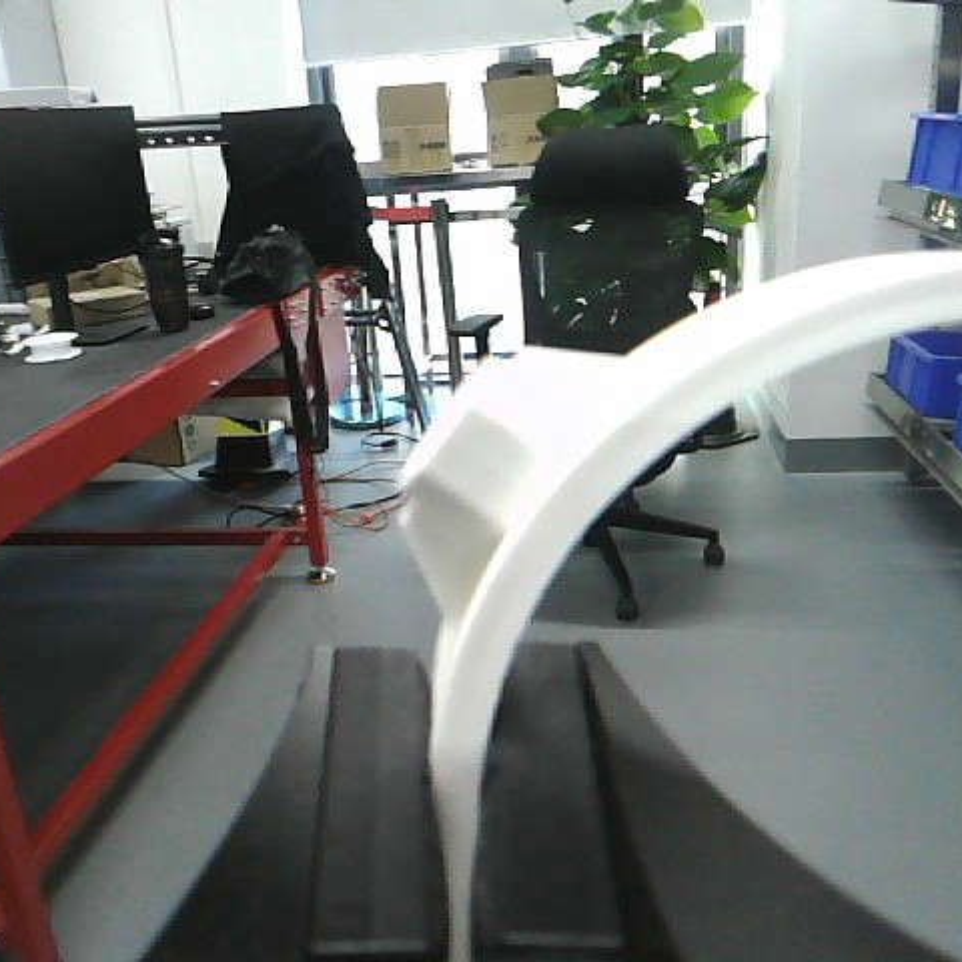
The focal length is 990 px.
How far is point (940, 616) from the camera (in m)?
2.170
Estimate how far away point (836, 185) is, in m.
2.669
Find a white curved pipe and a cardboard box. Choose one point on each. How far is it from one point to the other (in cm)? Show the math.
White curved pipe: at (542, 435), depth ≈ 9.2 cm
Cardboard box: at (417, 109), depth ≈ 337.7 cm
Difference across the image ≈ 115.9 cm
Depth difference = 337.7 - 9.2 = 328.5 cm
Straight-line distance = √(difference across the image² + depth difference²) = √(115.9² + 328.5²) = 348.3 cm
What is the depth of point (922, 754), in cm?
175.2
